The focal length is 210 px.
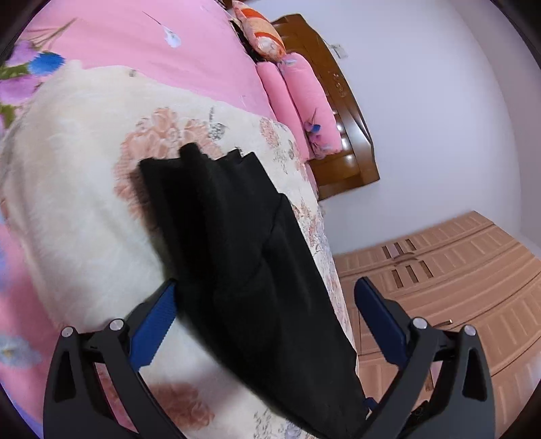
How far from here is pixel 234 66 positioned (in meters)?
0.65

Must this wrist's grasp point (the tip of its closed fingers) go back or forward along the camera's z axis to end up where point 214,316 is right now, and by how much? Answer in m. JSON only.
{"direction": "back", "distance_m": 0.024}

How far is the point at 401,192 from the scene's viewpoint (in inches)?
64.04

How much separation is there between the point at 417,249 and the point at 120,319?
75.54 inches

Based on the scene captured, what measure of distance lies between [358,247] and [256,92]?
166.6cm

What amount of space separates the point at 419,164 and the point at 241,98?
1710 mm

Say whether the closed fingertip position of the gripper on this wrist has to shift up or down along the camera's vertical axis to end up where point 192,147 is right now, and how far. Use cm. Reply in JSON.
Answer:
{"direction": "up", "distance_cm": 7.8}

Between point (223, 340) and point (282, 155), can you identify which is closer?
point (223, 340)

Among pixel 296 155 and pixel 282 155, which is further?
pixel 296 155

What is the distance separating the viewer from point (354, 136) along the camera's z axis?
4.996 ft

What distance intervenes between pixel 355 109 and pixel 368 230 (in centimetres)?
111.4

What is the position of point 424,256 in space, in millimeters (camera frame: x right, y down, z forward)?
(1249, 274, 1320)

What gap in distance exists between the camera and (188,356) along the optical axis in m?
0.10

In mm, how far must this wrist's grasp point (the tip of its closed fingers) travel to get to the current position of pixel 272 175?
221

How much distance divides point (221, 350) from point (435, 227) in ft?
7.28

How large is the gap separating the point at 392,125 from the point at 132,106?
77.34 inches

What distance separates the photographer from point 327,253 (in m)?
0.57

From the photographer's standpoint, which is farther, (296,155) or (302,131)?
(302,131)

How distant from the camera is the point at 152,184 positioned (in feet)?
0.32

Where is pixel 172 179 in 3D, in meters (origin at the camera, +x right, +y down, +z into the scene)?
(-0.053, -0.024, 0.105)

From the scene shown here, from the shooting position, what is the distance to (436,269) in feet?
3.67

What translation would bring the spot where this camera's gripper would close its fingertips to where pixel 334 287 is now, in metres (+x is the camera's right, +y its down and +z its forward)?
(0.182, 0.148, 0.416)

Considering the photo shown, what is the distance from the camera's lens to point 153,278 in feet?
0.30

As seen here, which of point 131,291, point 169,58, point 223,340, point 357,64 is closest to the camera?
point 131,291

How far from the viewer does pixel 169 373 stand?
0.263 feet

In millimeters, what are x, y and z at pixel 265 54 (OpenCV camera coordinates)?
(-23, -1014, 957)

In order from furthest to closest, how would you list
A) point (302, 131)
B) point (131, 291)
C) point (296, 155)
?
point (302, 131), point (296, 155), point (131, 291)
